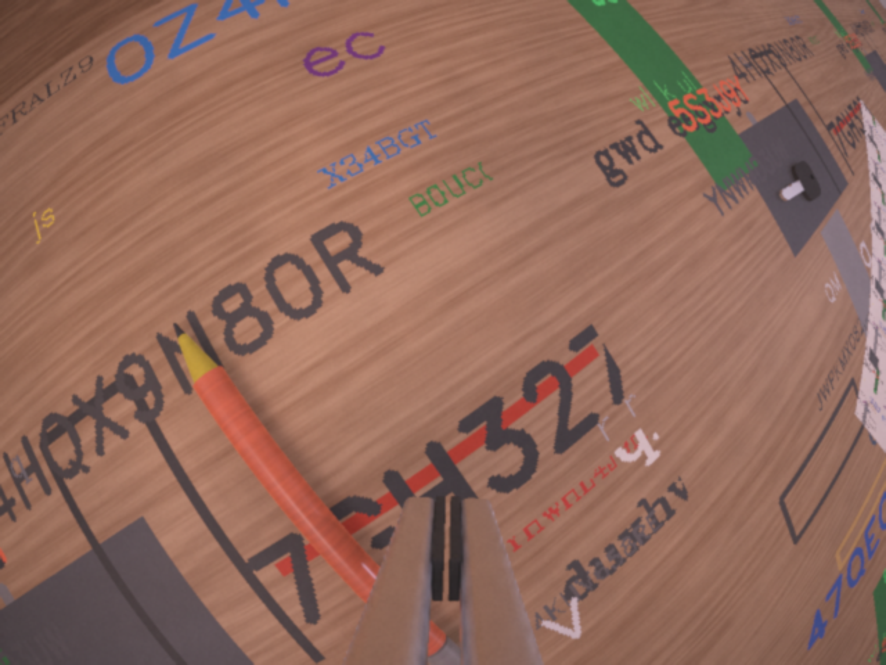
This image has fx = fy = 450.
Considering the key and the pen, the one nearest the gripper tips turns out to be the pen.
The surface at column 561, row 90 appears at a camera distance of 0.157 m.
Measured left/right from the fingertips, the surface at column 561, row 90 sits 0.043 m right.
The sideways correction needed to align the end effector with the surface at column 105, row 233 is 0.109 m left.
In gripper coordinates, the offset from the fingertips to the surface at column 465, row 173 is 0.005 m right, 0.084 m up and 0.060 m forward.
